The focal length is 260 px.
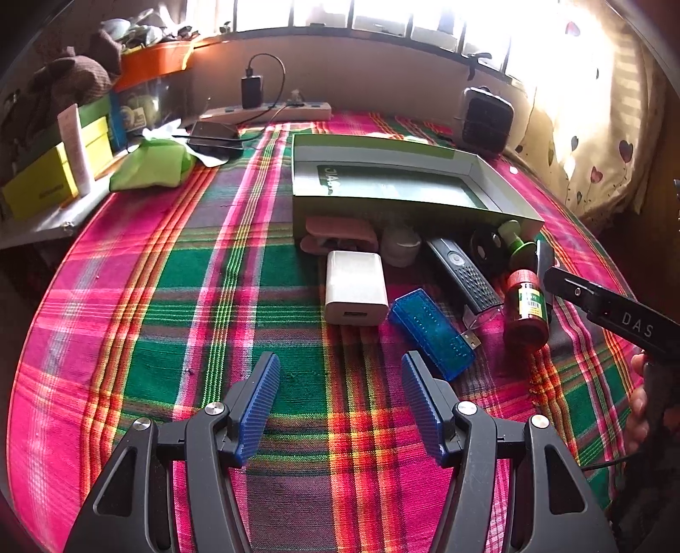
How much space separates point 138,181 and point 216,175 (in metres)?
0.092

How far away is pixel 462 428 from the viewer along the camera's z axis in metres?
0.067

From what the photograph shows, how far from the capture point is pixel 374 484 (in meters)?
0.091

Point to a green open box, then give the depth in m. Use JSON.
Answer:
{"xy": [404, 188], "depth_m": 0.253}

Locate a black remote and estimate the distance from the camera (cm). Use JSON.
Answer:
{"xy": [463, 277], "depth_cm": 14.9}

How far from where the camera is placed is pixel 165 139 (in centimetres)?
19.2

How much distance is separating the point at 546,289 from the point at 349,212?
0.153 m

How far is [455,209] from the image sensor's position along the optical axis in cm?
17.8

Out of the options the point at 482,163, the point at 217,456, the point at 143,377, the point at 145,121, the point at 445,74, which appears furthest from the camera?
the point at 445,74

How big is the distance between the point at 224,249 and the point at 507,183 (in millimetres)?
302

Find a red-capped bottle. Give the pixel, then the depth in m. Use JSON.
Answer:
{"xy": [525, 308], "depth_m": 0.127}

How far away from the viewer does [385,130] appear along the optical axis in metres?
0.416

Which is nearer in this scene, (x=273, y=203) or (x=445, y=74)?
(x=273, y=203)

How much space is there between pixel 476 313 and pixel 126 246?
0.268 m

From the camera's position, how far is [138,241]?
0.173 meters

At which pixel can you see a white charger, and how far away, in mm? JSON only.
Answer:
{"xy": [355, 286], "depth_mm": 137}

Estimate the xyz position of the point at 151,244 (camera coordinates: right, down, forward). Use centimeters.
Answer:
(-15.3, -3.6, 17.2)

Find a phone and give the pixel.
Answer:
(215, 136)

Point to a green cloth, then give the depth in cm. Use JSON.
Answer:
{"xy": [154, 163], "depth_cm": 19.8}

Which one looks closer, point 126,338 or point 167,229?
point 126,338

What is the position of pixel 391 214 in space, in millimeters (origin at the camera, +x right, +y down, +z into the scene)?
(36, -52, 174)

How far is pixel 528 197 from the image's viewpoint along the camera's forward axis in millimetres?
321

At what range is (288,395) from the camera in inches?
4.59
